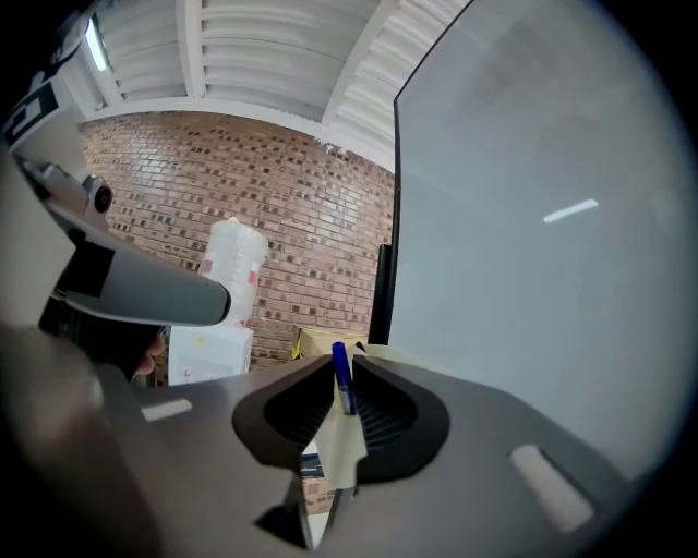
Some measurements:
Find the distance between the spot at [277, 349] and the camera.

90 cm from the camera.

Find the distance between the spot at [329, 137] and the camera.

128 cm from the camera.

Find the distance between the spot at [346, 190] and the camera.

127 cm from the camera.

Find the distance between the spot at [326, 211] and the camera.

117 cm from the camera.

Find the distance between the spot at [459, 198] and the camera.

16 cm from the camera.

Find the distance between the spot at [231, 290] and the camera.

59 cm from the camera.

